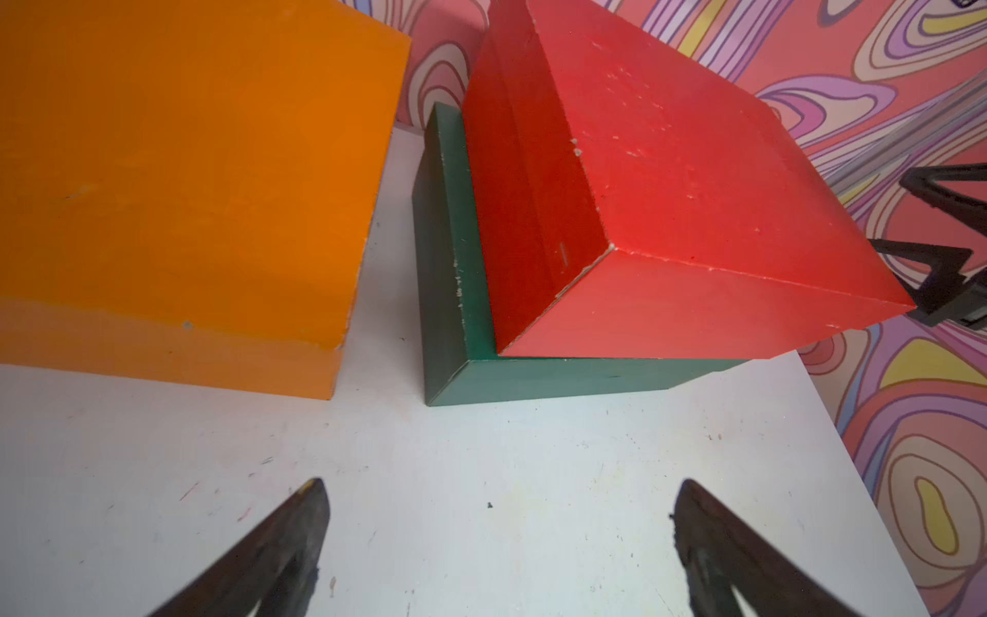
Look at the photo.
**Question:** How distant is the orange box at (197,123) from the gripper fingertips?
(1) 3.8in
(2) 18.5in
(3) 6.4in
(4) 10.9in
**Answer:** (4)

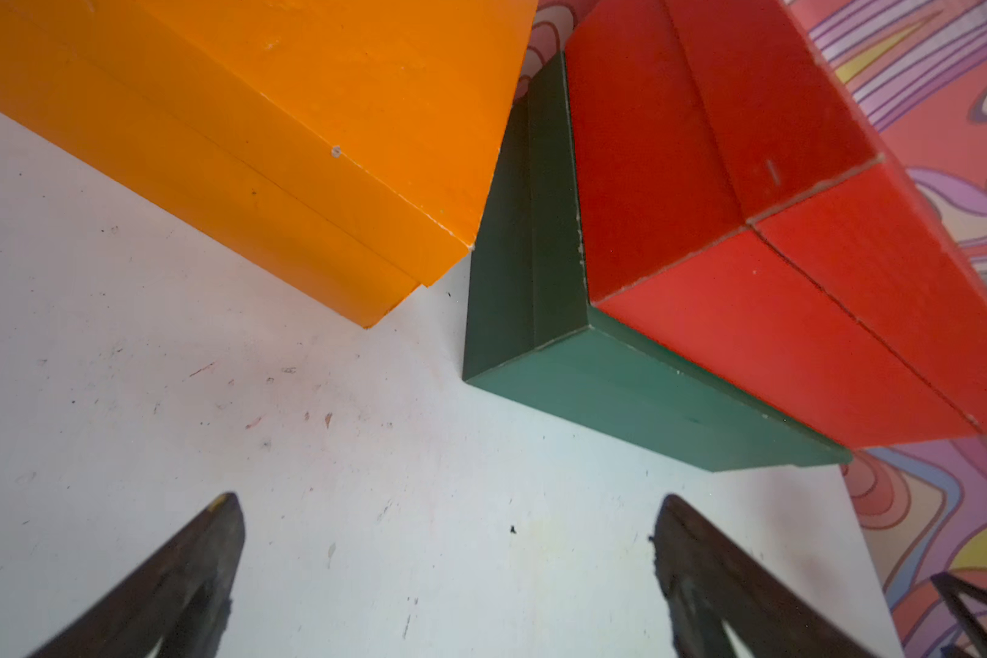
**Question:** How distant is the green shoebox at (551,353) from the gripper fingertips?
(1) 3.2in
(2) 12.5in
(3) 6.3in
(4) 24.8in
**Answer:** (3)

